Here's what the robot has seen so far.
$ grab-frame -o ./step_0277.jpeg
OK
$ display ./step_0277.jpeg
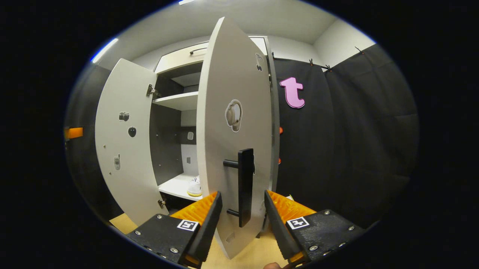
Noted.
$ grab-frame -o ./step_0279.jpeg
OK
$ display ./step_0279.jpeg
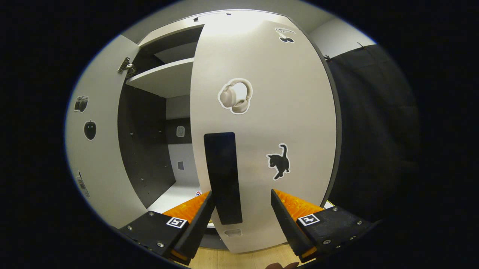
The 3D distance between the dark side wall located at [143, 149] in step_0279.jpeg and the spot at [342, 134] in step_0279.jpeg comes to 52.2cm.
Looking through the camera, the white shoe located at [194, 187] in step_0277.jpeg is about 45.6cm away.
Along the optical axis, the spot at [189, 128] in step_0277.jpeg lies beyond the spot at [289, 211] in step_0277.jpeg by 53.1cm.
